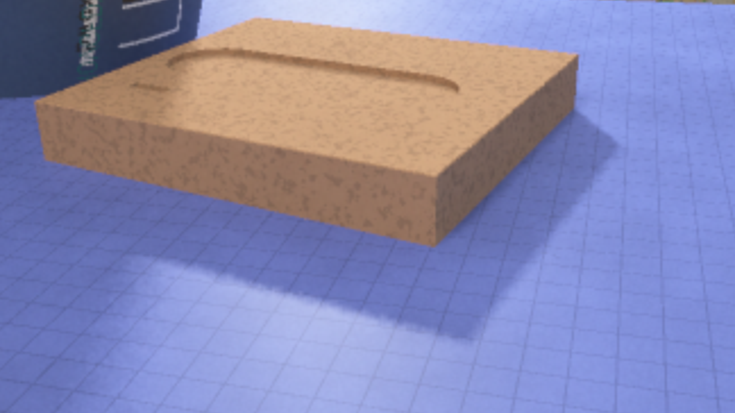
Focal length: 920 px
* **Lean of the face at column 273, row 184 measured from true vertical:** 0°
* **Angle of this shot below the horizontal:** 25°
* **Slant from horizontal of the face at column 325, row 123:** 0°
